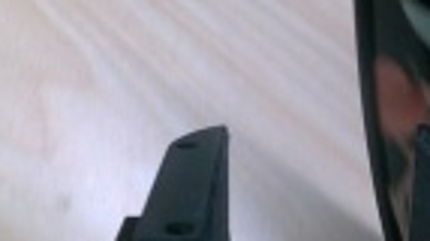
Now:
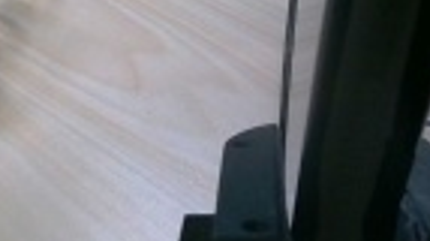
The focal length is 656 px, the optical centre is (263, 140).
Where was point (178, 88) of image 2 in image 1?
[109, 165]
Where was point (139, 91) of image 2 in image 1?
[47, 161]
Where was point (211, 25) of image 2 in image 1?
[169, 51]
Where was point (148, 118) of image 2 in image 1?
[56, 218]
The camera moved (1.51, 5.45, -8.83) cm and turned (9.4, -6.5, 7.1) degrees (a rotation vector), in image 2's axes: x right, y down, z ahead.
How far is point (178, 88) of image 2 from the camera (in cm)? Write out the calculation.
In image 1: (109, 165)
Lens distortion: small
Corrected for the turn = (109, 165) rotated by (-9.4, 6.5, -7.1) degrees = (194, 287)
Disparity in y = 287 − 88 = 199 px
Pixels from centre = 287 − 140 = 147 px
Depth = (focal length × move down − pixels from centre × move ahead) ÷ disparity = (656 × 5.45 − 147 × (-8.83)) ÷ 199 = (3575.2 − (-1298.01)) ÷ 199 = 4873.21 ÷ 199 = 24.5 cm
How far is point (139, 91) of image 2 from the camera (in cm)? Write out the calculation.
In image 1: (47, 161)
Lens distortion: small
Corrected for the turn = (47, 161) rotated by (-9.4, 6.5, -7.1) degrees = (134, 290)
Disparity in y = 290 − 91 = 199 px
Pixels from centre = 290 − 140 = 150 px
Depth = (focal length × move down − pixels from centre × move ahead) ÷ disparity = (656 × 5.45 − 150 × (-8.83)) ÷ 199 = (3575.2 − (-1324.5)) ÷ 199 = 4899.7 ÷ 199 = 24.6 cm
